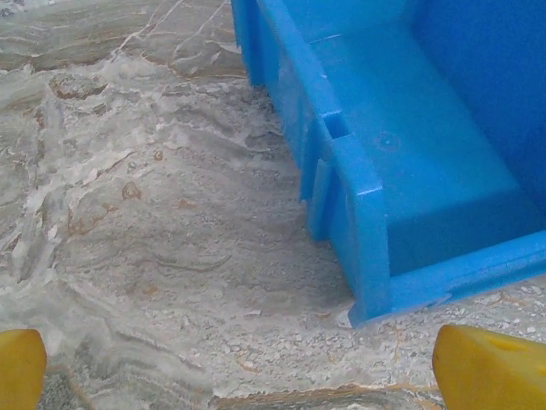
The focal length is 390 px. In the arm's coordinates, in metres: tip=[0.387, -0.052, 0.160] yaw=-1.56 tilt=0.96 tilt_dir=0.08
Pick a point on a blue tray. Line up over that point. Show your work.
Blue tray: at (400, 69)
Going straight down, the gripper lands at: (264, 391)
Error right in the image ~ 0.115 m
Error up in the image ~ 0.223 m
Image right, in the arm's axes = (cos(yaw), sin(yaw)) = (cos(-1.56), sin(-1.56)) = (0.011, -1.000)
Image up, in the arm's axes = (-sin(yaw), cos(yaw)) = (1.000, 0.011)
Move = error right * image right + error up * image up = 0.115 * (0.011, -1.000) + 0.223 * (1.000, 0.011) = (0.224, -0.113) m
Goal = tip + move = (0.387, -0.052) + (0.224, -0.113) = (0.611, -0.165) m
Length of the move = sqrt(0.224**2 + (-0.113)**2) = 0.251 m
Lined up to begin with (within 0.02 m)? 0.251 >= 0.02, so no
